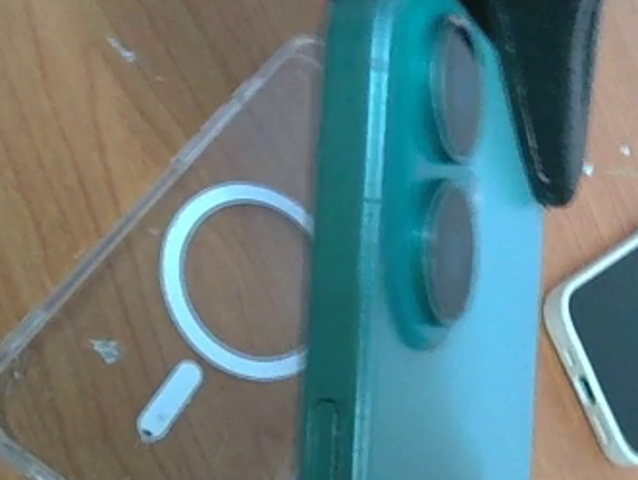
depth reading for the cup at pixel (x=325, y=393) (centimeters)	Not found
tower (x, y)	Not in frame
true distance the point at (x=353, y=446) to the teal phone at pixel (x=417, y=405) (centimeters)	1.4
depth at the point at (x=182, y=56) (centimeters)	22.2
